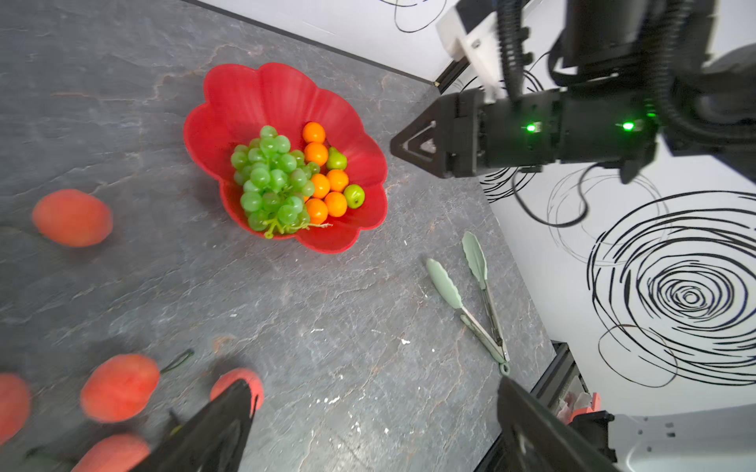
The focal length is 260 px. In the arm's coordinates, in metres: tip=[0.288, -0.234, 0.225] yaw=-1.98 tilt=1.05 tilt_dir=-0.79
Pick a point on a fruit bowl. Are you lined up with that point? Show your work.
Fruit bowl: pixel (278, 94)
Spot straight below the gripper: (247, 388)
Offset right in the image ≈ -0.035 m, ignoring height (the point only appears right of the landing spot because of the viewpoint)
Offset up in the image ≈ 0.335 m
Image right, in the arm's axes = (cos(yaw), sin(yaw)) = (cos(-1.98), sin(-1.98)) = (-0.398, -0.917)
Image up, in the arm's axes = (-sin(yaw), cos(yaw)) = (0.917, -0.398)
Move = offset right · image right + offset up · image up = -0.035 · (-0.398, -0.917) + 0.335 · (0.917, -0.398) = (0.321, -0.101) m
Goal = tip + move = (0.288, -0.234) + (0.321, -0.101) = (0.609, -0.335) m
Length of the move = √(0.321² + (-0.101)²) = 0.337 m
Lined up (within 0.02 m)? 0.337 ≥ 0.02, so no
